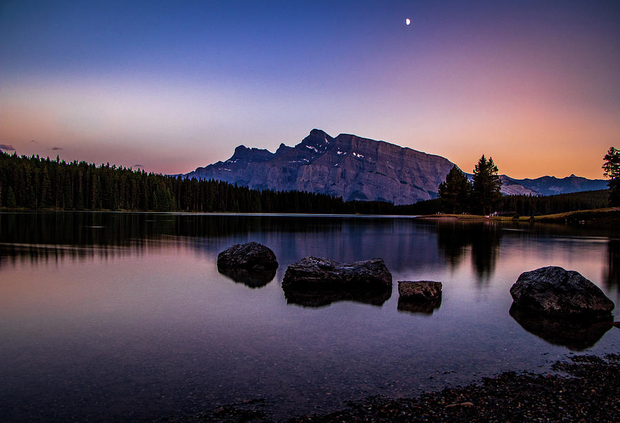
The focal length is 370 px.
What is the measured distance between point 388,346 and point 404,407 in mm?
3377

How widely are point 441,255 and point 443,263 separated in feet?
17.2

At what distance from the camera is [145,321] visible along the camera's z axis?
12766 millimetres

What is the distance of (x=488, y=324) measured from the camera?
1316cm

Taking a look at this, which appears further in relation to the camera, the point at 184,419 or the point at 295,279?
the point at 295,279

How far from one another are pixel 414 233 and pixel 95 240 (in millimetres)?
46949

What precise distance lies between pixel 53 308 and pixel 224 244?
80.0 ft

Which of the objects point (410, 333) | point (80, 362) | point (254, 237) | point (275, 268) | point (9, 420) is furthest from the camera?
point (254, 237)

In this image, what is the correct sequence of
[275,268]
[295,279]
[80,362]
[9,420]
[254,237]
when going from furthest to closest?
[254,237] → [275,268] → [295,279] → [80,362] → [9,420]

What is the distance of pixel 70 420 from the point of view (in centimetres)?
673

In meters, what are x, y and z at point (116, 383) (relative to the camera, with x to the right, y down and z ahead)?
(-4.20, 3.74, 8.11)

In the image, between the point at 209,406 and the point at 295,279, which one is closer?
the point at 209,406

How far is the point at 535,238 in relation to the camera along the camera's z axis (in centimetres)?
5422

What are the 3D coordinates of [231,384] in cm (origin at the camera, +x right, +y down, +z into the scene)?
(-172, 379, 820)

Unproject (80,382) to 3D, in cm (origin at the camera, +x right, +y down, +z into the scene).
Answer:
(-497, 371, 809)

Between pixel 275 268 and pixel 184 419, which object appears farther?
pixel 275 268

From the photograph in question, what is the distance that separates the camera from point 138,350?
1005 cm

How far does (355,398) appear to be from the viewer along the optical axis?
7629 mm

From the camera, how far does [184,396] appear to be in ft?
25.0

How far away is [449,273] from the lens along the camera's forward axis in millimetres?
23984

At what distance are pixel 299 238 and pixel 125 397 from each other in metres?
40.9

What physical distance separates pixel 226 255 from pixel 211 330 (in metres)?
13.7

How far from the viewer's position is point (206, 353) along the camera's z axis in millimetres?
9938
